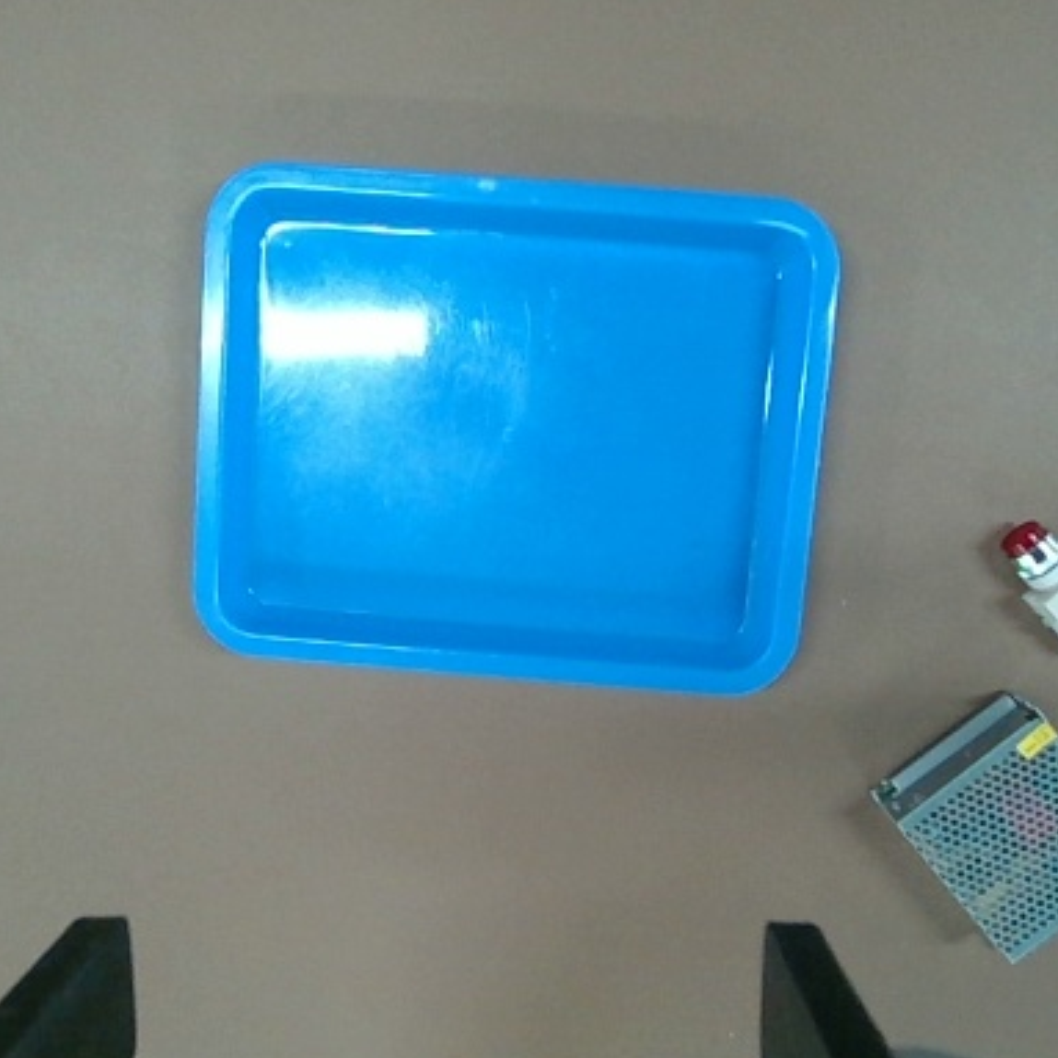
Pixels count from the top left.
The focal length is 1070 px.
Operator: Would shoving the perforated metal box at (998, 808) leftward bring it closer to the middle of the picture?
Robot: yes
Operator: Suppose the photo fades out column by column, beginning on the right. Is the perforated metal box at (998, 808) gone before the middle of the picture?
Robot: yes
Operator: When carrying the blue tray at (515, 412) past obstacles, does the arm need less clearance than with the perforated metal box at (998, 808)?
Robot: no
